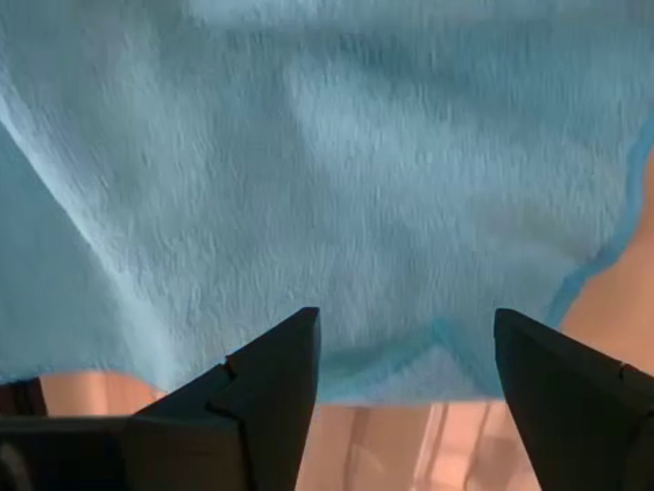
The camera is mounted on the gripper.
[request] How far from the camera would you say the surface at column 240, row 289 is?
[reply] ~13.4 centimeters
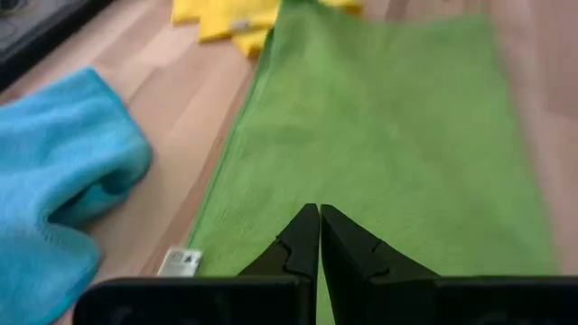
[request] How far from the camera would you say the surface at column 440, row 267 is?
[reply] ~15.5 centimeters
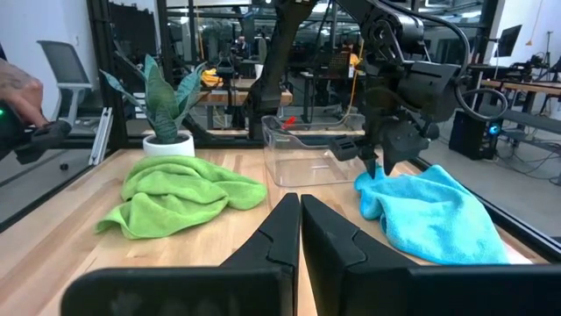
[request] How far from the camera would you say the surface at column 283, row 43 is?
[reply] ~62.0 centimeters
